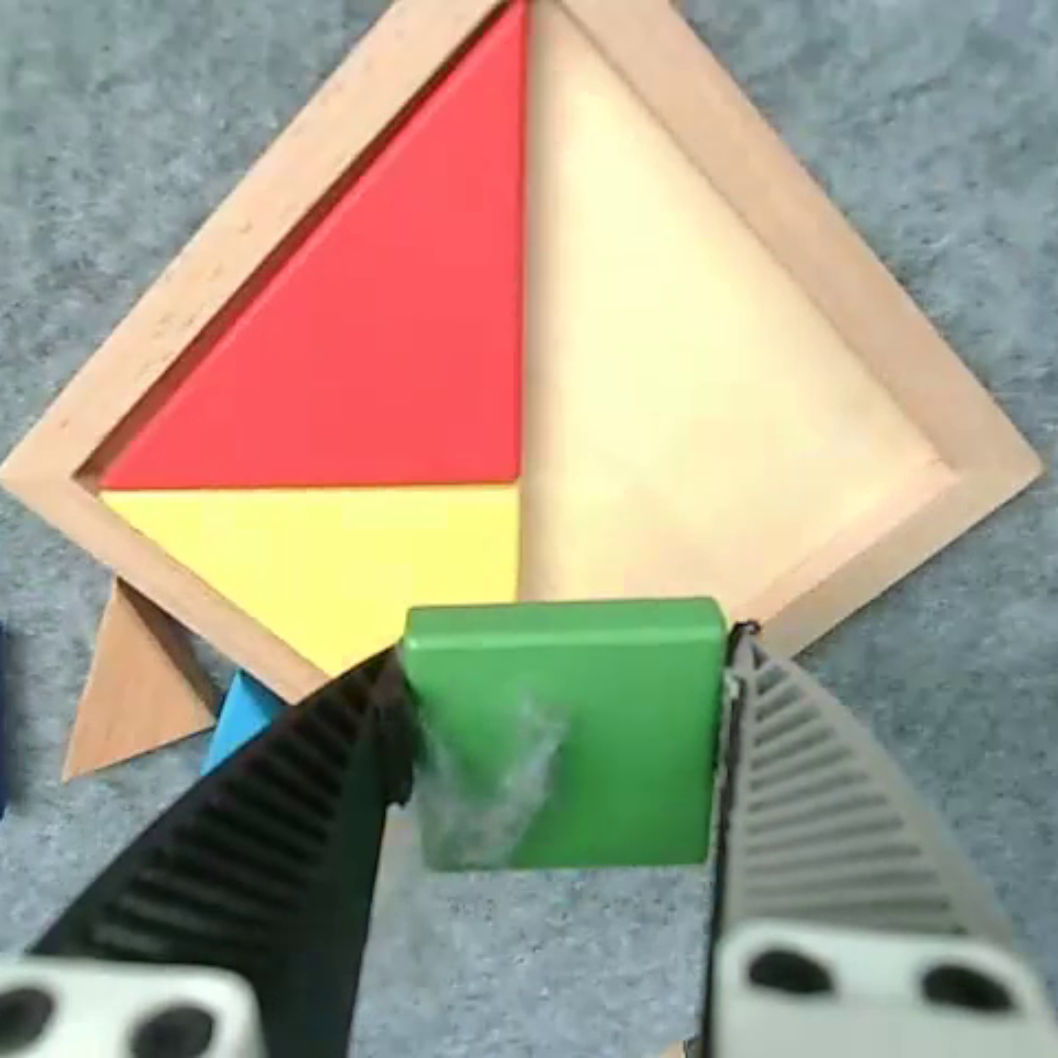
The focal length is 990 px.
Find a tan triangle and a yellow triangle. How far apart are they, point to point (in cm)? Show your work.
Tan triangle: pixel (142, 686), depth ≈ 17.7 cm
Yellow triangle: pixel (331, 563), depth ≈ 16.4 cm
Difference in the image plane ≈ 4.2 cm
Depth difference = 17.7 - 16.4 = 1.3 cm
Total distance = √(difference in the image plane² + depth difference²) = √(4.2² + 1.3²) = 4.4 cm
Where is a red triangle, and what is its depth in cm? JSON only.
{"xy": [375, 331], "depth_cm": 14.6}
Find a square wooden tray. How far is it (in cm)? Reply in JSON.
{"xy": [812, 252], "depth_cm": 14.3}
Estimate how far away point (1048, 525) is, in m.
0.172
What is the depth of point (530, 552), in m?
0.172
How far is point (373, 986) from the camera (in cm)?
22.7
